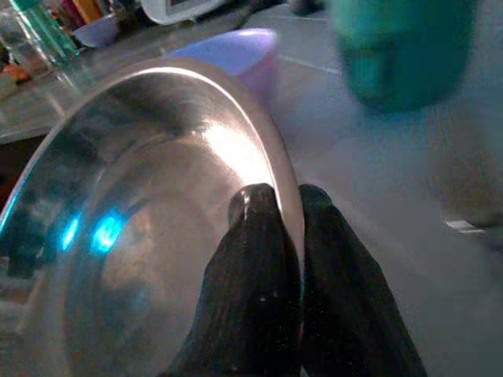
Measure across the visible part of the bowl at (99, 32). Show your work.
Physical size ≈ 11.9 cm
Edge pixels: (81, 42), (117, 24)
Size in the image = √((117 − 81)² + (42 − 24)²) = 40 px
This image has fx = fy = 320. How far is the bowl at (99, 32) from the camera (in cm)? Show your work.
Distance from the camera = focal length × physical size / size in the image = 320 × 11.9 / 40 = 95.2 cm
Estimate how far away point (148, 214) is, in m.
0.152
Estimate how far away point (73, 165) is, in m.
0.158
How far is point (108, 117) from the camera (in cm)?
14.7
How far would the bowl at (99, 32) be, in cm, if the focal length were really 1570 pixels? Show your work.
Distance from the camera = focal length × physical size / size in the image = 1570 × 11.9 / 40 = 467.1 cm
